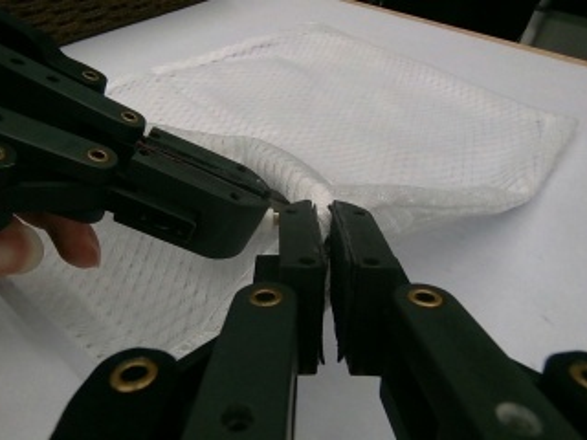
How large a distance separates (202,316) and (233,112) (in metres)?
0.167

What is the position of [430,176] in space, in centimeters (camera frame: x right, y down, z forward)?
(8.4, -2.7, 24.7)

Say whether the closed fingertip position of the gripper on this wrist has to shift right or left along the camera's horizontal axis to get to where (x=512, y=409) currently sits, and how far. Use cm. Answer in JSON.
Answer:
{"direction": "right", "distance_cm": 1.9}

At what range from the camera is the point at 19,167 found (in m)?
0.089

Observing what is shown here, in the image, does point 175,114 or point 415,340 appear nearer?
point 415,340

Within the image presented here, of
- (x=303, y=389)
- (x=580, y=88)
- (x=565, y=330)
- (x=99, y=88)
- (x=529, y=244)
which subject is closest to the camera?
(x=99, y=88)

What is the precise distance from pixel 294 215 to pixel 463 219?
14.9 cm

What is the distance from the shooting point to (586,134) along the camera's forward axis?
0.956 ft

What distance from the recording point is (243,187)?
12.2 centimetres

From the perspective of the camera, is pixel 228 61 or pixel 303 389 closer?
pixel 303 389

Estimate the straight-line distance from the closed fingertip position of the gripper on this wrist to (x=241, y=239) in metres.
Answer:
0.025

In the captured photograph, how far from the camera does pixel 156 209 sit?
0.109 meters

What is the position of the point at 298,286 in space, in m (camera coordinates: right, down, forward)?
(0.001, 0.013, 0.079)

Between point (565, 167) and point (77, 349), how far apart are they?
0.976ft

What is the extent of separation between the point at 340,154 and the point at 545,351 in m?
0.152

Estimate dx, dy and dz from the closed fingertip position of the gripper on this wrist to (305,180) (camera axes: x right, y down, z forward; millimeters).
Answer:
(-3, -21, 35)

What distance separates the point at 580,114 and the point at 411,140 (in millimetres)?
151

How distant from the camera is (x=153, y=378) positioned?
0.056m

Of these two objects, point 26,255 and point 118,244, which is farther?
point 118,244

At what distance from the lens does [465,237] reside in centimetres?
21.3

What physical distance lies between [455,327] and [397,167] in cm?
19.9

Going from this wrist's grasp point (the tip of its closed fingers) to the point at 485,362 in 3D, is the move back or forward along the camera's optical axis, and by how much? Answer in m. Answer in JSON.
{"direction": "back", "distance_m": 0.057}

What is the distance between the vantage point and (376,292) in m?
0.077

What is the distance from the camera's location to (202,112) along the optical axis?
288 millimetres

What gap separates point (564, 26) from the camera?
135.5cm

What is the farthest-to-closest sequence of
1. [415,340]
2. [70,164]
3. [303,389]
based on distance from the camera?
[303,389]
[70,164]
[415,340]

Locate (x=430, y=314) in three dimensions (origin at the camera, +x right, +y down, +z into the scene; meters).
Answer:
(0.022, 0.016, 0.066)
